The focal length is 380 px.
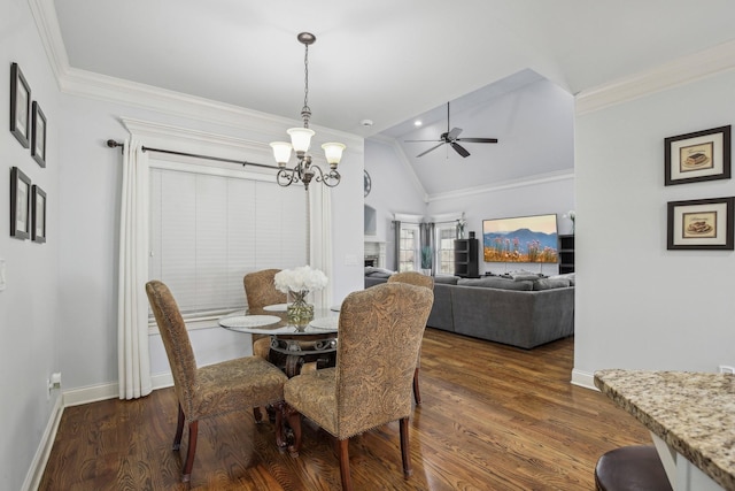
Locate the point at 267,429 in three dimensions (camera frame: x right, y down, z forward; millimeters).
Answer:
(-670, 1225, 2506)

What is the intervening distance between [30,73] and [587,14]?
10.4 feet

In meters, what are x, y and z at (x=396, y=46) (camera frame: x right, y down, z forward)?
(0.20, -1.38, 2.61)

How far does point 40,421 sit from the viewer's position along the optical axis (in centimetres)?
211

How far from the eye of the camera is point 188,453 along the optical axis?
1.93 m

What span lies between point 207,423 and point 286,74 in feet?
8.74

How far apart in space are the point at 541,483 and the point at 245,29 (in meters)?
3.10

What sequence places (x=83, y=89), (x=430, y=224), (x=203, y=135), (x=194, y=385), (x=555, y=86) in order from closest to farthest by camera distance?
1. (x=194, y=385)
2. (x=83, y=89)
3. (x=203, y=135)
4. (x=555, y=86)
5. (x=430, y=224)

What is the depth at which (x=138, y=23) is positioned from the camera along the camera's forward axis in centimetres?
234

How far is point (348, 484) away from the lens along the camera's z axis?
1740mm

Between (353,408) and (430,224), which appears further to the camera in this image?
(430,224)

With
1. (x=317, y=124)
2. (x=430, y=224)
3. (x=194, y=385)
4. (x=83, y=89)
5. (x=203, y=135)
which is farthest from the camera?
(x=430, y=224)

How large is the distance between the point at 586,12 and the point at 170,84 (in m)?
3.10

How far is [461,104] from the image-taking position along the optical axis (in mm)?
6883

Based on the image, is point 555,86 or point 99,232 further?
point 555,86

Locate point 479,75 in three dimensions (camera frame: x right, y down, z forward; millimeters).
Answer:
(902, -1369, 3029)

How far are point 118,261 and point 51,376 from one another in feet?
3.11

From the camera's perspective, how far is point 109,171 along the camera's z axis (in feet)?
10.0

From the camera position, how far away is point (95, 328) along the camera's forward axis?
2.99 m

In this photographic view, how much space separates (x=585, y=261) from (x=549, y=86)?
405 cm

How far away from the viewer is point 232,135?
369 cm

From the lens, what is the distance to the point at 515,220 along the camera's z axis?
8.39 metres

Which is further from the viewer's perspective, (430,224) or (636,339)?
(430,224)
